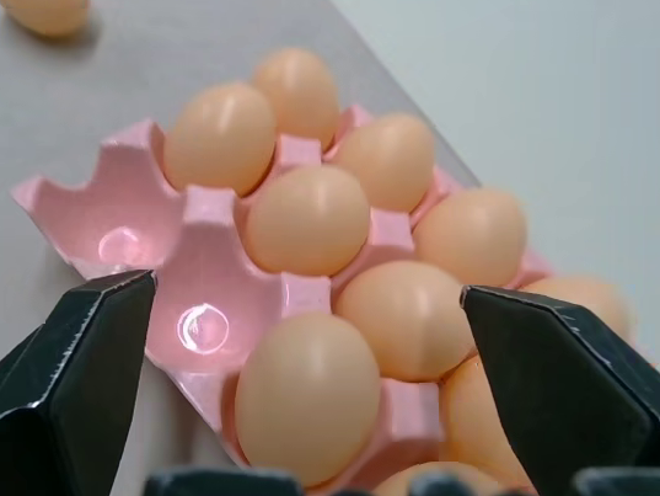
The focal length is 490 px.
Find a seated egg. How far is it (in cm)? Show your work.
Pixel: (306, 395)
Endpoints: (242, 370), (375, 423)
Size in pixels = sqrt((375 - 242)^2 + (423 - 370)^2) = 143 px
True size ≈ 3.7 cm
Distance from the camera = focal length * true size / size in pixels = 490 * 3.7 / 143 = 12.7 cm
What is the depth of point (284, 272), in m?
0.152
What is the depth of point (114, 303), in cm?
7.6
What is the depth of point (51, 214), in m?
0.155
